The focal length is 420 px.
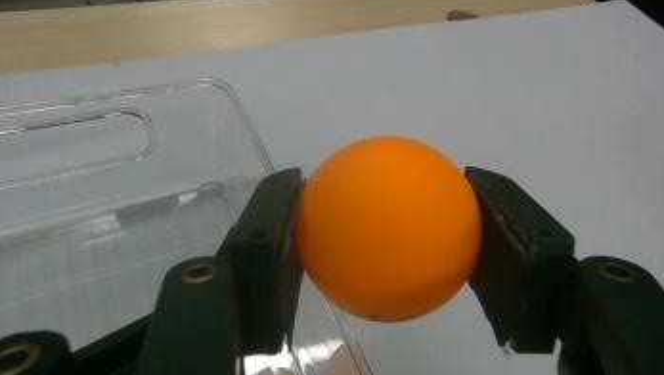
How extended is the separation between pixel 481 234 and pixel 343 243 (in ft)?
0.085

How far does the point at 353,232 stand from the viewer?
0.234 ft

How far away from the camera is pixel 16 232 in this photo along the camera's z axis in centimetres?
20.7

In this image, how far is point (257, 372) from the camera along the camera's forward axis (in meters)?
0.187

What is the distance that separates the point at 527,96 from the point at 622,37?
0.697 ft

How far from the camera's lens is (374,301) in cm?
7.2

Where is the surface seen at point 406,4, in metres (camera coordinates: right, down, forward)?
(0.082, -0.201, 0.448)

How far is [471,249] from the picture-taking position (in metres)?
0.073

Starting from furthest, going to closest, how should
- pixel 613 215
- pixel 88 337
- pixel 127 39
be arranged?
pixel 127 39 → pixel 613 215 → pixel 88 337

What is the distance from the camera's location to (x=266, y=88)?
299 mm

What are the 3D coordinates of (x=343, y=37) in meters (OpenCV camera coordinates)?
(0.010, -0.129, 0.353)

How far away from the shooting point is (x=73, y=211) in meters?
0.220

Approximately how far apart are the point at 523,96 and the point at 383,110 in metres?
0.137

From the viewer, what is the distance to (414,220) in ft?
0.227

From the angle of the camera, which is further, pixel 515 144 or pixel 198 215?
pixel 515 144

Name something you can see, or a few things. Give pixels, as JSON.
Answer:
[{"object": "clear box", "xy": [81, 234]}]

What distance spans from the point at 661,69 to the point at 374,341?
17.70 inches
